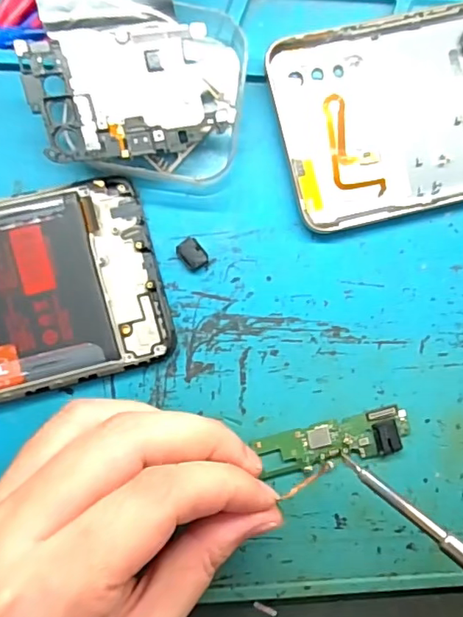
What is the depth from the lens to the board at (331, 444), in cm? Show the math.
Opposite edges: (262, 461), (409, 426)
Real size across the view ~ 6.1 cm
Apparent size = sqrt((409 - 262)**2 + (461 - 426)**2) = 151 px
Focal length ~ 520 px
Depth = focal length * real size / apparent size = 520 * 6.1 / 151 = 21.0 cm
